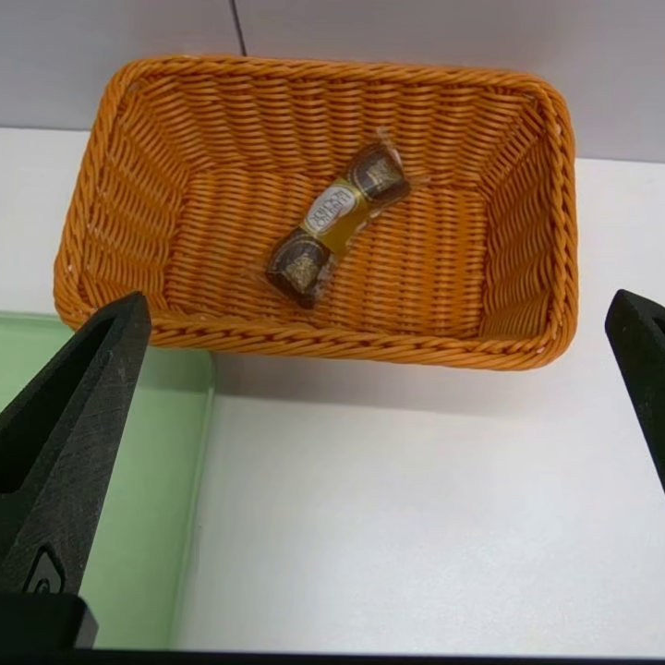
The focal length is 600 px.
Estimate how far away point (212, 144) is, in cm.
43.7
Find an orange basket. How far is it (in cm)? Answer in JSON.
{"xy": [227, 135], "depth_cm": 43.0}
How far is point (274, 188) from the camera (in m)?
0.446
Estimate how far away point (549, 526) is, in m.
0.370
